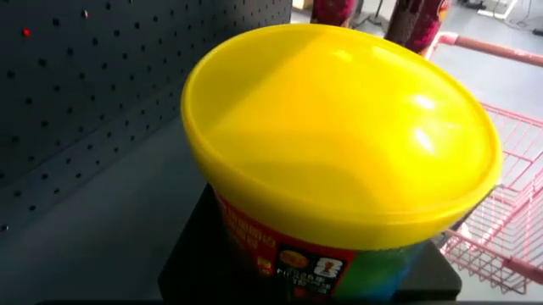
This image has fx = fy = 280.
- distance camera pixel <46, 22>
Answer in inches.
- 9.0 in.
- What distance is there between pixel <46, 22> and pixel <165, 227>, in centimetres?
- 20.5 cm.
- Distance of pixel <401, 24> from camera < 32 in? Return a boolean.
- True
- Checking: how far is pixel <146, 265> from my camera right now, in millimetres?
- 252 mm.
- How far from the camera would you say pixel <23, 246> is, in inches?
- 10.2 in.
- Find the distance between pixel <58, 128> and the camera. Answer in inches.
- 10.5 in.
